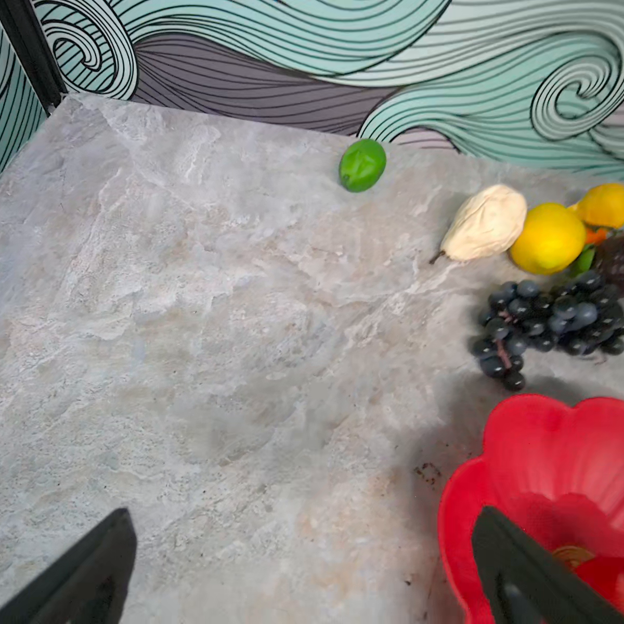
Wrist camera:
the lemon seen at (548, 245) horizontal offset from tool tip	right: 26.3 cm
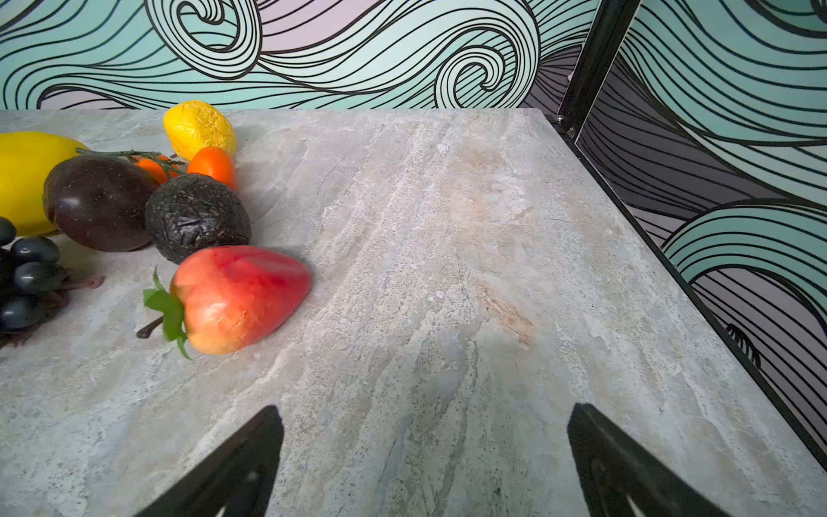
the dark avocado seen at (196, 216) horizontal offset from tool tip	left: 14.7 cm
